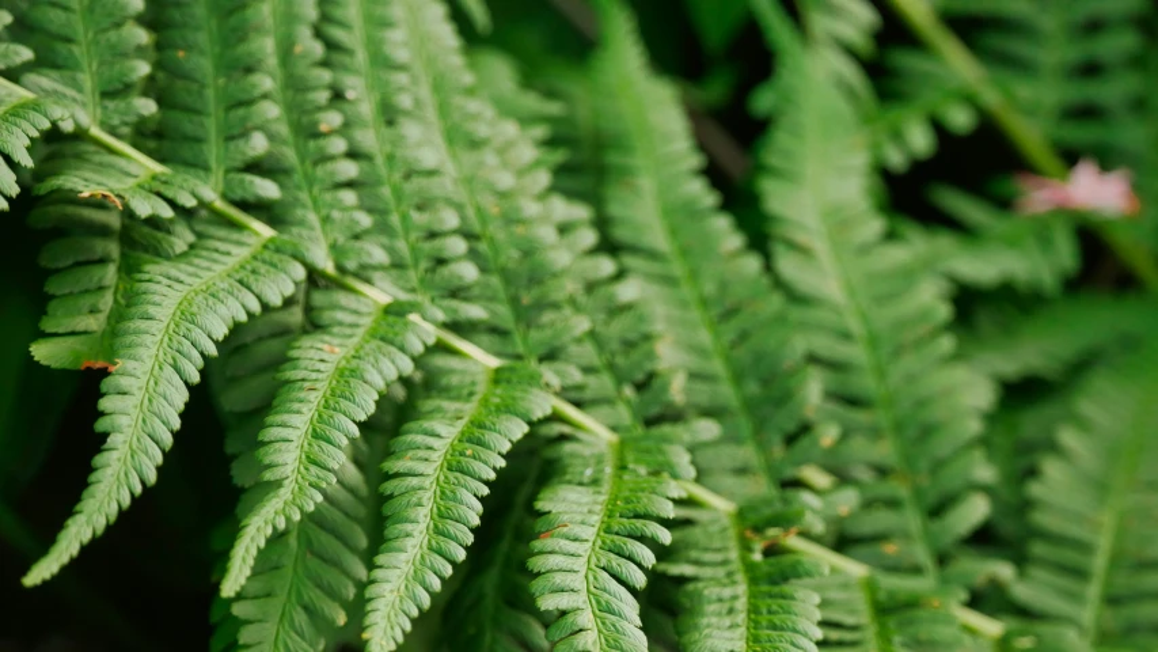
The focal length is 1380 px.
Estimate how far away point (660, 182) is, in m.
0.24
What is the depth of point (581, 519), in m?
0.19
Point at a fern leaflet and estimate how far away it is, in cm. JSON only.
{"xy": [873, 338], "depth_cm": 24.5}
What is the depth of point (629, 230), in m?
0.24
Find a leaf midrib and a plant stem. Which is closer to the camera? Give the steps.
Leaf midrib: at (861, 340), depth ≈ 24.5 cm
Plant stem: at (496, 361), depth ≈ 21.0 cm
Compare the depths: 21.0 < 24.5
Closer to the camera: plant stem
